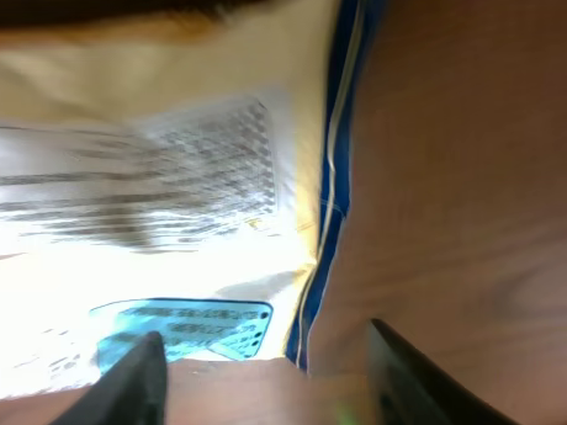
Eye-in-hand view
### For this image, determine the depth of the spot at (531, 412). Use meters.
0.293 m

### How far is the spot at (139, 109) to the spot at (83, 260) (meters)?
0.062 m

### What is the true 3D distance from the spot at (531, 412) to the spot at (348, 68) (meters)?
0.293 m

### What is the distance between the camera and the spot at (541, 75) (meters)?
0.146 m

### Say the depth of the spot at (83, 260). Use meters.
0.142 m

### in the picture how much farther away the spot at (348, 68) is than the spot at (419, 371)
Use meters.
0.058 m

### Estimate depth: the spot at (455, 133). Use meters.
0.151 m

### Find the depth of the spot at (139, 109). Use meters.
0.119 m

